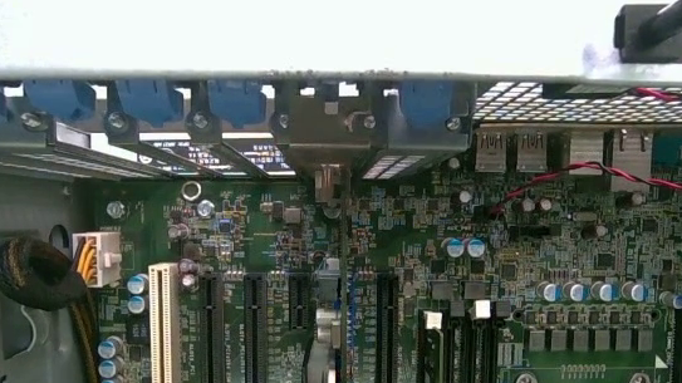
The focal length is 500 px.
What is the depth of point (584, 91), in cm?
9.6
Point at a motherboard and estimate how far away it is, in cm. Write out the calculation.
Location: (497, 308)
Edge pixels: (97, 299), (676, 327)
Size in the image = √((676 - 97)² + (327 - 299)²) = 580 px
Real size ≈ 27.6 cm
Depth = focal length × real size / size in the image = 500 × 27.6 / 580 = 23.8 cm
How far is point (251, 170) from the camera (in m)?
0.198
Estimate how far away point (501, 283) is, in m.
0.233
